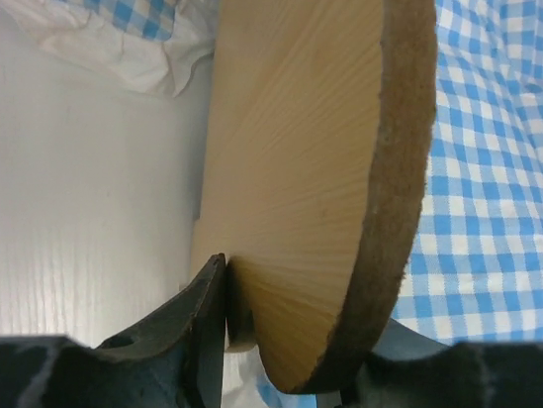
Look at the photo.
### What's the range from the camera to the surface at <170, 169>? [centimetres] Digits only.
30.0

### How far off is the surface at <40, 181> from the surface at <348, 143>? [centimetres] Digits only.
26.8

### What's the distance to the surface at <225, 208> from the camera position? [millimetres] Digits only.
170

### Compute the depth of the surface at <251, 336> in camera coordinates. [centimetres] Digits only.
11.5

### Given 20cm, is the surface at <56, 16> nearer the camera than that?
no

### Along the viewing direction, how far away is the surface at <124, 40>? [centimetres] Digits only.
29.3

